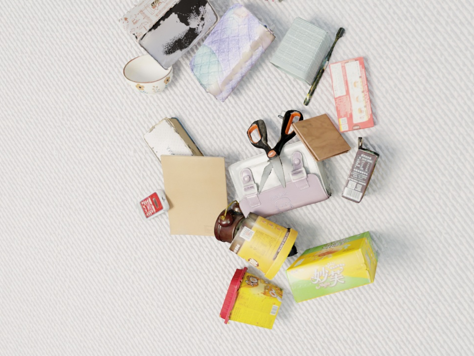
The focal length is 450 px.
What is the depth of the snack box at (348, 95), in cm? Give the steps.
Edges: (346, 60), (357, 129)
Physical size across the line of sight ≈ 15.3 cm
Size in pixels = √((357 − 346)² + (129 − 60)²) = 70 px
Depth = focal length × physical size ÷ size in pixels = 450 × 15.3 ÷ 70 = 98.4 cm
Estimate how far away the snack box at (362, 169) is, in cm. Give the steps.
Edges: (362, 138), (345, 198)
Physical size across the line of sight ≈ 13.2 cm
Size in pixels = √((362 − 345)² + (198 − 138)²) = 62 px
Depth = focal length × physical size ÷ size in pixels = 450 × 13.2 ÷ 62 = 95.8 cm
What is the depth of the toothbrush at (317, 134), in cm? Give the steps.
Edges: (291, 125), (350, 148)
Physical size across the line of sight ≈ 14.2 cm
Size in pixels = √((350 − 291)² + (148 − 125)²) = 63 px
Depth = focal length × physical size ÷ size in pixels = 450 × 14.2 ÷ 63 = 101.4 cm
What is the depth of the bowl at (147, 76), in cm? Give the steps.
Edges: (123, 74), (173, 74)
Physical size across the line of sight ≈ 11.9 cm
Size in pixels = 173 − 123 = 50 px
Depth = focal length × physical size ÷ size in pixels = 450 × 11.9 ÷ 50 = 107.1 cm
